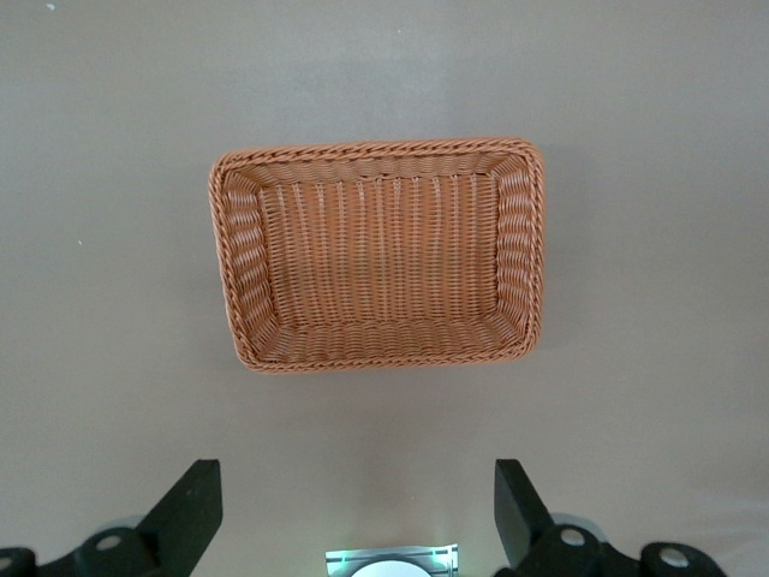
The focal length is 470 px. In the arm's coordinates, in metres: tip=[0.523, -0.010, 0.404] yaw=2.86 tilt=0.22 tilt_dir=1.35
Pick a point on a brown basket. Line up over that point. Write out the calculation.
Brown basket: pixel (529, 253)
Spot straight below the gripper: (373, 245)
Gap right in the picture ≈ 0.168 m
Gap up in the picture ≈ -0.002 m
Picture right, in the arm's axes = (cos(yaw), sin(yaw)) = (cos(2.86), sin(2.86)) = (-0.961, 0.278)
Picture up, in the arm's axes = (-sin(yaw), cos(yaw)) = (-0.278, -0.961)
Move = gap right * picture right + gap up * picture up = 0.168 * (-0.961, 0.278) + (-0.002) * (-0.278, -0.961) = (-0.161, 0.049) m
Target = tip + move = (0.523, -0.010) + (-0.161, 0.049) = (0.362, 0.039) m
Length of the move = sqrt((-0.161)^2 + 0.049^2) = 0.168 m
Lined up already (within 0.02 m)? 0.168 >= 0.02, so no
